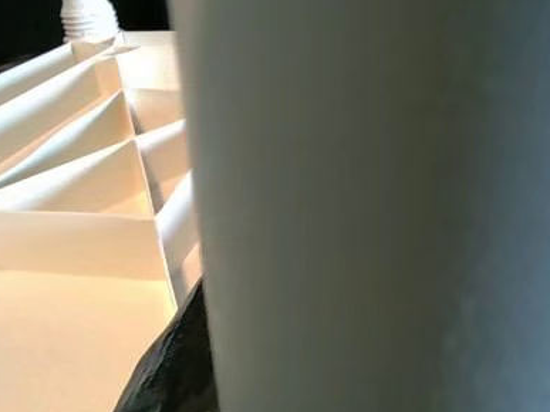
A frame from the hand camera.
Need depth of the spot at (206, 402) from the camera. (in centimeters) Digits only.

6.7

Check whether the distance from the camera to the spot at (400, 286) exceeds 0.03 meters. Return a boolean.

true

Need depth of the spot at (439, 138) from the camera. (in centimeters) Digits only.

4.7

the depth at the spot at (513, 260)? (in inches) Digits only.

1.9

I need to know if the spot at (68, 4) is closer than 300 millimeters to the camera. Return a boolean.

false

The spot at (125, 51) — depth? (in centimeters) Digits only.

52.5

